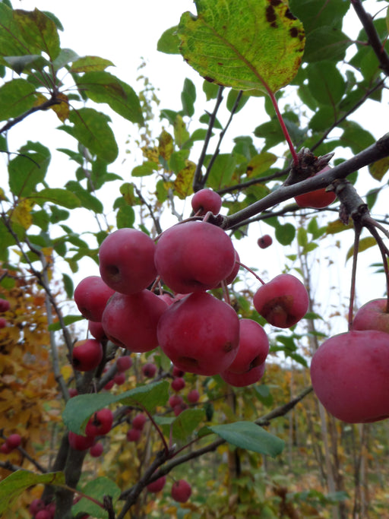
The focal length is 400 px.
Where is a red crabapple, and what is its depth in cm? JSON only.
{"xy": [200, 333], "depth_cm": 16.6}
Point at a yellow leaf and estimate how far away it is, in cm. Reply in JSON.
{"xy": [185, 180], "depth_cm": 38.9}
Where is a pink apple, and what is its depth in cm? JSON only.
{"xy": [128, 261], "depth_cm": 17.3}
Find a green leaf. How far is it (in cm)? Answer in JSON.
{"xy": [105, 400], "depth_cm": 20.3}
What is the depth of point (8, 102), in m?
0.316
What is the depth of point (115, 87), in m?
0.312
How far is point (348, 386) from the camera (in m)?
0.151
